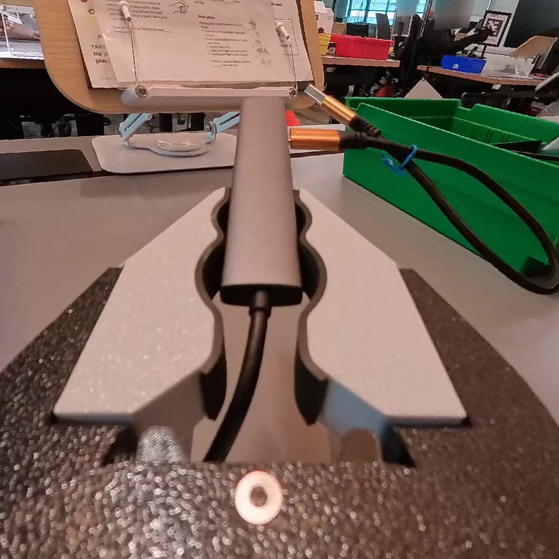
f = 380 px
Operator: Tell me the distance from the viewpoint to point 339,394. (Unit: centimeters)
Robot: 7.1 cm
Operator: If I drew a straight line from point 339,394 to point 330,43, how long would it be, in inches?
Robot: 99.4 in
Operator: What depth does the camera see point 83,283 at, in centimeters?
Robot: 27.3 cm
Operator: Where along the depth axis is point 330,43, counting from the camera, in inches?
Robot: 83.9 in
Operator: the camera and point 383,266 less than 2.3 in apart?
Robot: nope
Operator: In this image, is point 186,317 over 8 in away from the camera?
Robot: nope
